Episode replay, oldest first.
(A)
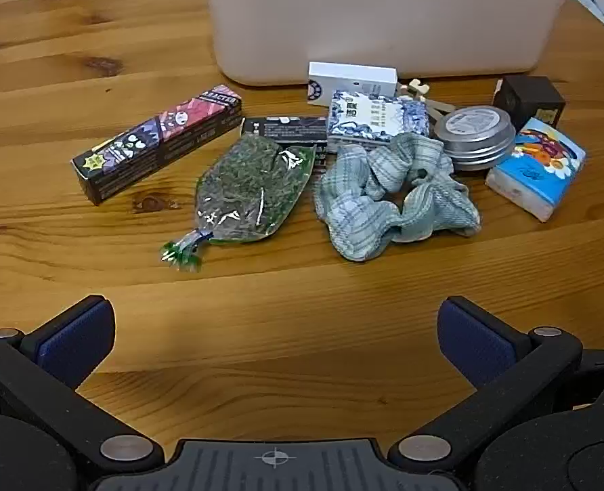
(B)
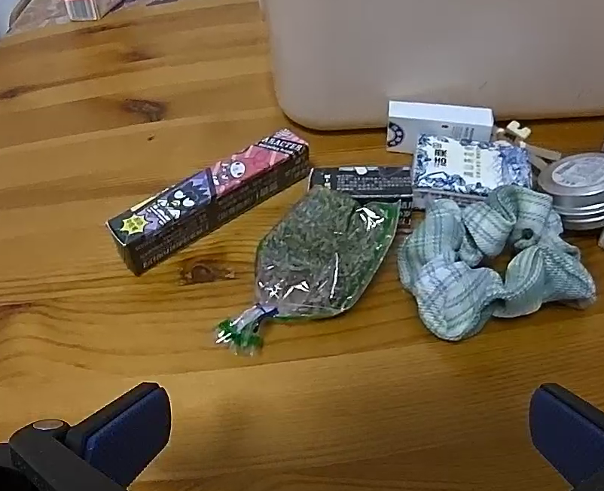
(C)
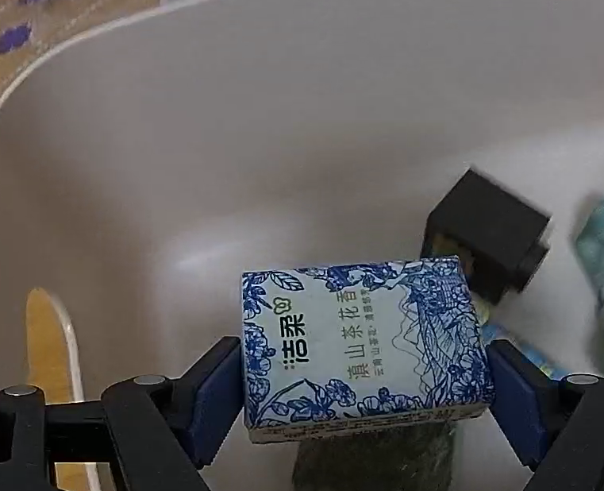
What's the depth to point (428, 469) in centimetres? 16.5 cm.
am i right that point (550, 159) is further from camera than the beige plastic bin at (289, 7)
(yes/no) Yes.
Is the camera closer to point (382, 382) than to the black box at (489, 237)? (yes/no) Yes.
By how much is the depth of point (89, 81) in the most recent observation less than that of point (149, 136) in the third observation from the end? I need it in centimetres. 11.1 cm.
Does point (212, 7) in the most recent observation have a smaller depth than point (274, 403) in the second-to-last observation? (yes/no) Yes.
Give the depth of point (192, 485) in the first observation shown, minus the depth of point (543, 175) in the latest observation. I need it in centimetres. -20.4 cm.
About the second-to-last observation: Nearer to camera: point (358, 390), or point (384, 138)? Point (358, 390).
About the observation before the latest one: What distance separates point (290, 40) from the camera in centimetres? 28.9 cm.
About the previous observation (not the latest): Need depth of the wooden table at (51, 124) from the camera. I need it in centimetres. 37.6 cm.
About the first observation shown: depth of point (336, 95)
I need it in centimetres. 31.5 cm.
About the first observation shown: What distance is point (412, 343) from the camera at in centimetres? 23.5 cm.
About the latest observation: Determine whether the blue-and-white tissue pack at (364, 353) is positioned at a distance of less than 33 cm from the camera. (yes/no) Yes.
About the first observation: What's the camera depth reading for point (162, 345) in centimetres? 22.9 cm.
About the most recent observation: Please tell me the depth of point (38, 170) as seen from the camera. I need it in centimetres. 16.8 cm.
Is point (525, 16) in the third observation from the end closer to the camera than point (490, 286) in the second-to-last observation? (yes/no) No.
